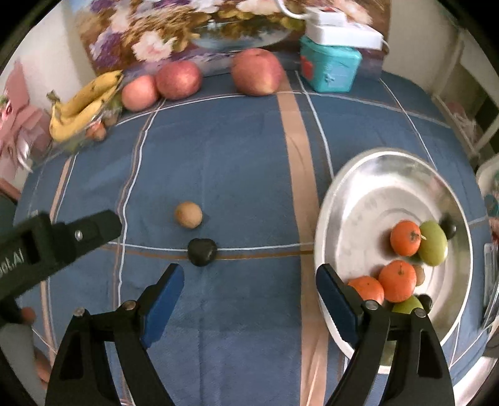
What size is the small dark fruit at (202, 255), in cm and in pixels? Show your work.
Physical span: about 2.3 cm
Edges: (202, 238), (202, 266)
Apparent span = 266 - 238 = 28 px
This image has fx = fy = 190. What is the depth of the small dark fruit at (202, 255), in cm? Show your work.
Depth = focal length * physical span / apparent span = 190 * 2.3 / 28 = 15.6 cm
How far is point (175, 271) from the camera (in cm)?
9.7
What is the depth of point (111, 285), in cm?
16.2
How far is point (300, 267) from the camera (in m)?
0.155
